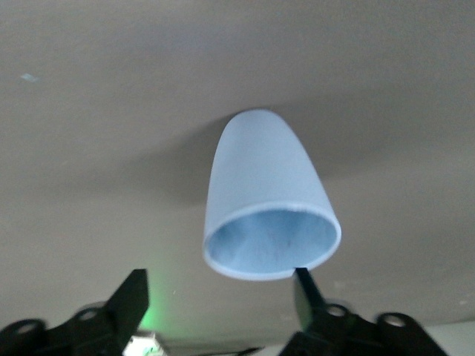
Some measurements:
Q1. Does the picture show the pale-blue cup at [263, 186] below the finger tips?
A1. No.

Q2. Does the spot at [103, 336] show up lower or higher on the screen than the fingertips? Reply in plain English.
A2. In the photo, the spot at [103, 336] appears lower than the fingertips.

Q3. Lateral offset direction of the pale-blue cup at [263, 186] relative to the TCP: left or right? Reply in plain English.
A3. Measured against the claw, the pale-blue cup at [263, 186] lies right.

